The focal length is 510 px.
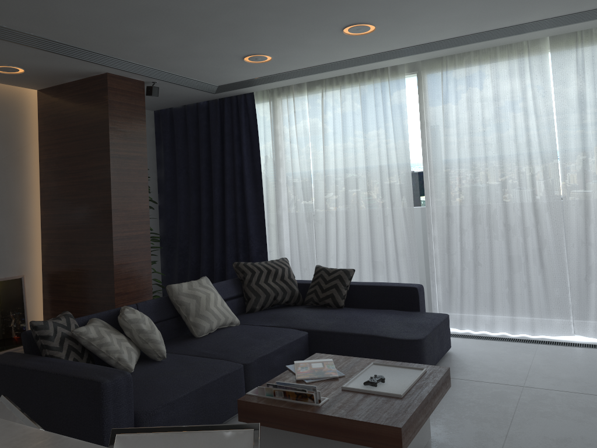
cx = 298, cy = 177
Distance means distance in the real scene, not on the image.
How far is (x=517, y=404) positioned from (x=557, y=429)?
0.36 metres

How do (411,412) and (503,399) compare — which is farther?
(503,399)

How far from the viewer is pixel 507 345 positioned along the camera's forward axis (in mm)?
4239

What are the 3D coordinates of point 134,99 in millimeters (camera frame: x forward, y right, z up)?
(5007, -1590, 763)

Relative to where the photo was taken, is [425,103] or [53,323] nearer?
[53,323]

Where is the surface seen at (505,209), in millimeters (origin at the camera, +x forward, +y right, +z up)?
(4523, 1820, -273)

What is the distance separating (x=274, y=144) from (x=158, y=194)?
1.83 m

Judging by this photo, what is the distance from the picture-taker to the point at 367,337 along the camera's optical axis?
3.65m

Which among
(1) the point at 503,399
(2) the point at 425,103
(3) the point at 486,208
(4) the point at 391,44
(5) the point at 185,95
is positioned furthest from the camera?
(5) the point at 185,95

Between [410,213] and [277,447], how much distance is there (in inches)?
120

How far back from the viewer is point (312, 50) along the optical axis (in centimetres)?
440

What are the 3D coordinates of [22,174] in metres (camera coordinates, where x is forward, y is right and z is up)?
(5.18, -2.78, 0.03)

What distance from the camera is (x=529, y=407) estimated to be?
2.98 m

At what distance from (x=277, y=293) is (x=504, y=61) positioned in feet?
9.56

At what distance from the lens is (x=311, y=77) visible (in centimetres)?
533

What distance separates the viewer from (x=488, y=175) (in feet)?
15.2

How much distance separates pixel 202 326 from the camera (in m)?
3.74

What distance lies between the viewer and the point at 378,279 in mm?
5181

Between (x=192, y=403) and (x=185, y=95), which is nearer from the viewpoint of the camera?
(x=192, y=403)

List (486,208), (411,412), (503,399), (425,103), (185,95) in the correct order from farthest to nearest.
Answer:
(185,95)
(425,103)
(486,208)
(503,399)
(411,412)

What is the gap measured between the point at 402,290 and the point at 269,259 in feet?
6.24

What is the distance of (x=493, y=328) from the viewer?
457cm

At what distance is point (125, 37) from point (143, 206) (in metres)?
1.79
